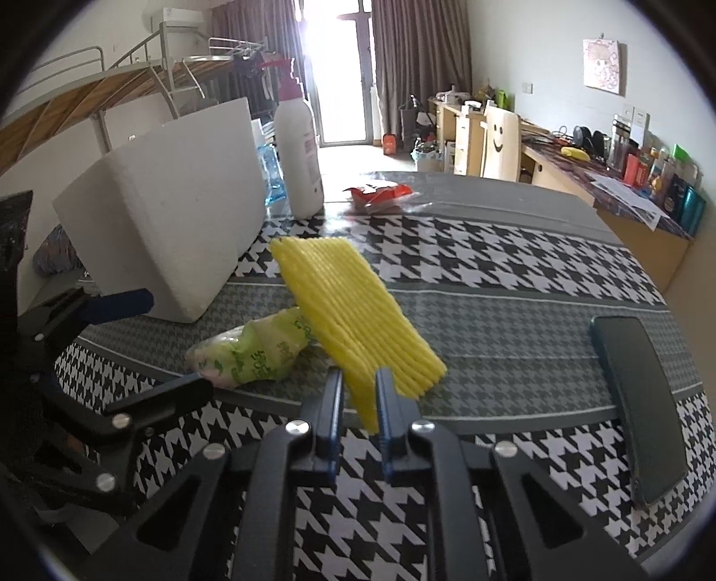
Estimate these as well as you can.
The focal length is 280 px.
Q: distance between the spot at pixel (409, 414) and the spot at pixel (462, 332) in meters? Reply in plain English. Answer: The straight-line distance between the spot at pixel (409, 414) and the spot at pixel (462, 332) is 0.110m.
Estimate the distance between the camera and the spot at pixel (462, 332). Answer in meters. Reply in plain English. Answer: The z-distance from the camera to the spot at pixel (462, 332) is 0.182m.
Please identify which of the spot at pixel (225, 137) and the spot at pixel (409, 414) is nearest the camera. Reply in plain English. Answer: From the camera's viewpoint, the closer of the spot at pixel (225, 137) and the spot at pixel (409, 414) is the spot at pixel (409, 414).
How far off is the spot at pixel (399, 100) from whoever took this picture in meters? Reply in plain English. Answer: Measured from the camera, the spot at pixel (399, 100) is 2.628m away.
Could you tell me how far apart the spot at pixel (272, 233) and the spot at pixel (484, 427) really are in meters? Reply in plain English. Answer: The Euclidean distance from the spot at pixel (272, 233) to the spot at pixel (484, 427) measures 0.284m.
What is the distance between the camera and the spot at pixel (484, 427) in meters? Reply in plain English. Answer: Seen from the camera, the spot at pixel (484, 427) lies at a depth of 0.133m.
Please determine how far apart the spot at pixel (225, 137) and the spot at pixel (368, 490) are. Answer in meters. Reply in plain English. Answer: The estimated distance from the spot at pixel (368, 490) to the spot at pixel (225, 137) is 0.287m.
Which is at a greater distance from the camera, the spot at pixel (368, 490) or the spot at pixel (272, 233)? Reply in plain English. Answer: Between the spot at pixel (368, 490) and the spot at pixel (272, 233), the greater distance from the camera belongs to the spot at pixel (272, 233).
